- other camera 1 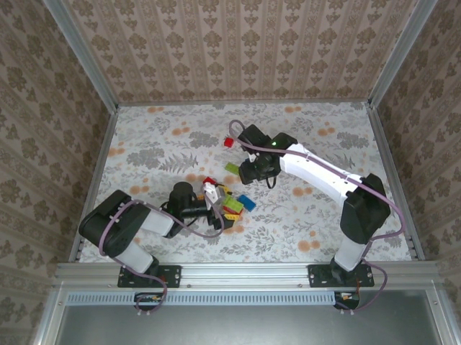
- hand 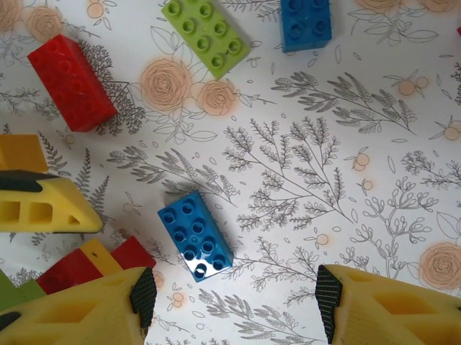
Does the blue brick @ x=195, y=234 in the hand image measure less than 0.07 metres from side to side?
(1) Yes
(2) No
1
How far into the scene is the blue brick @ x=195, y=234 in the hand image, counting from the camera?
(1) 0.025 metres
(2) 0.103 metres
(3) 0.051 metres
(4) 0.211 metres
4
